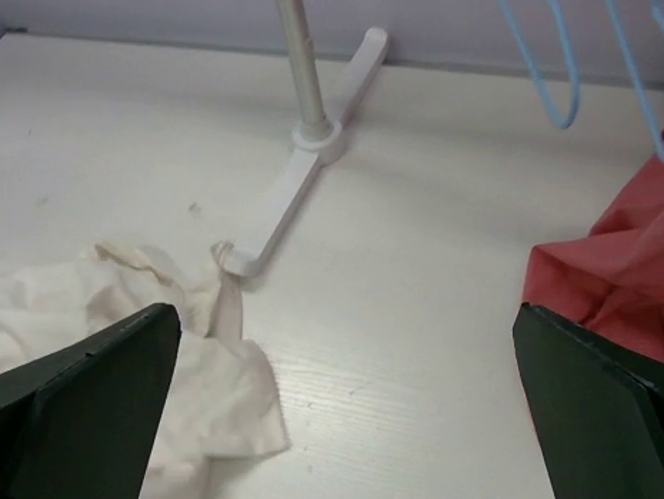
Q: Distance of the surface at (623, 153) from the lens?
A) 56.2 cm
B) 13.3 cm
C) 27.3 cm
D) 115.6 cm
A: A
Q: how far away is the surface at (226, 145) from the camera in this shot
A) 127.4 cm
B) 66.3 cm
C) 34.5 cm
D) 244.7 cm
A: B
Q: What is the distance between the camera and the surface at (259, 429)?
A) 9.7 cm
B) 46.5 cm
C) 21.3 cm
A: B
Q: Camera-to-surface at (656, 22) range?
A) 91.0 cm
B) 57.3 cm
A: B
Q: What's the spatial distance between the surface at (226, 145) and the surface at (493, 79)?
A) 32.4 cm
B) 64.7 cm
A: A
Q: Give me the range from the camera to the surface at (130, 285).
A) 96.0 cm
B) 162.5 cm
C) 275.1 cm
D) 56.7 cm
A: D
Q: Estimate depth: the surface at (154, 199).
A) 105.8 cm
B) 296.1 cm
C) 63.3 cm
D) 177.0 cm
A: C
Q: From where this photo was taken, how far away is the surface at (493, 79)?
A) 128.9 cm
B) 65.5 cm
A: B
